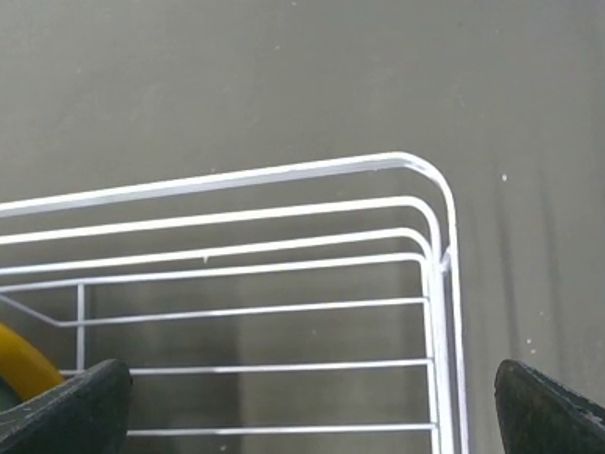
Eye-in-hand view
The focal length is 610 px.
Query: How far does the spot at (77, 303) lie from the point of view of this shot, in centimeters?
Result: 36.9
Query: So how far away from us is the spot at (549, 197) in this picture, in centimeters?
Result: 30.4
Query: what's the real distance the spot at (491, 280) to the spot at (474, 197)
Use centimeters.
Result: 4.4
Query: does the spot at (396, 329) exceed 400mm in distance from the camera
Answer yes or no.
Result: No
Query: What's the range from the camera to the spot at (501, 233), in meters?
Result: 0.306
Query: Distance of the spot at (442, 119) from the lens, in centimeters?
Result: 33.0
